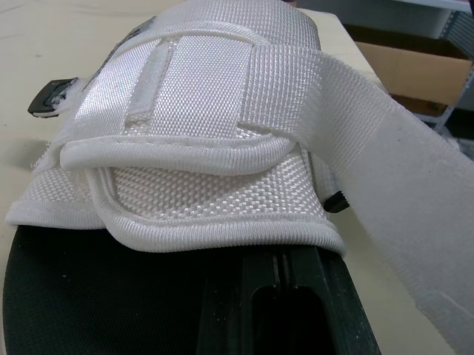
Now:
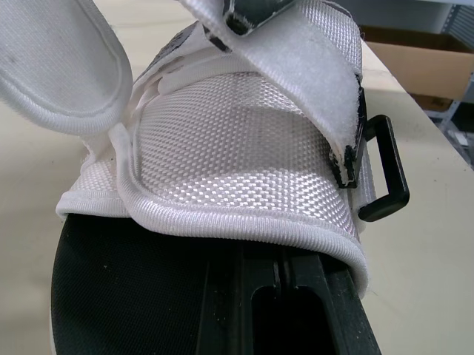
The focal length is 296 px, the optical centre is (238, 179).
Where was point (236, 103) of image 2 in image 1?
moved
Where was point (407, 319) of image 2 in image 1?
hidden
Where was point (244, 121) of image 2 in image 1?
moved
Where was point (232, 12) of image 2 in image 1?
moved
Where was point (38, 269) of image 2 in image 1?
out of view
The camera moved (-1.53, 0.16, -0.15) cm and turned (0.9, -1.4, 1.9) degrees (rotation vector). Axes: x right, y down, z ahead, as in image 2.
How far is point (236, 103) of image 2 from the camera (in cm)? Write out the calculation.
In image 1: it moved, so can't triangulate
Depth ~ 8.4 cm
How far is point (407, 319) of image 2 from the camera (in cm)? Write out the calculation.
In image 1: hidden, so can't triangulate
Depth ~ 11.5 cm
